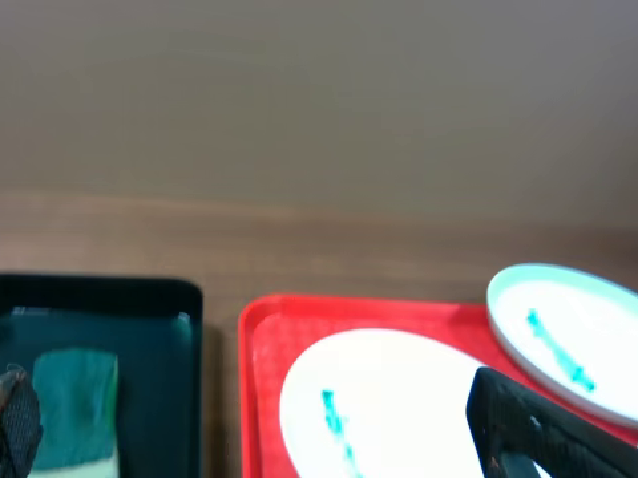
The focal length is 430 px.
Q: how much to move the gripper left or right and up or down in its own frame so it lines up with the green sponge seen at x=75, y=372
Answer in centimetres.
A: 11.6 left / 12.7 down
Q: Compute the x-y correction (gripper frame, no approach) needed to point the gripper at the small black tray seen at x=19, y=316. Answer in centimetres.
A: 19.7 left / 14.3 down
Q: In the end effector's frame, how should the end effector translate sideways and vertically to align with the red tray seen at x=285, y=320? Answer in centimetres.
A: 2.8 right / 16.7 down
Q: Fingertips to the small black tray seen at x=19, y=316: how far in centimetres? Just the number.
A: 33.0
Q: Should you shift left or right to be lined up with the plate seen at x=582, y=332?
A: right
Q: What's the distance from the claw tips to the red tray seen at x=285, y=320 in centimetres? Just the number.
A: 30.2
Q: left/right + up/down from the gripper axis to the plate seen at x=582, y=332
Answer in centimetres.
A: 31.3 right / 18.6 down
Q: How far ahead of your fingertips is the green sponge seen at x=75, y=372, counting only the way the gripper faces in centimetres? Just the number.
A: 14.1
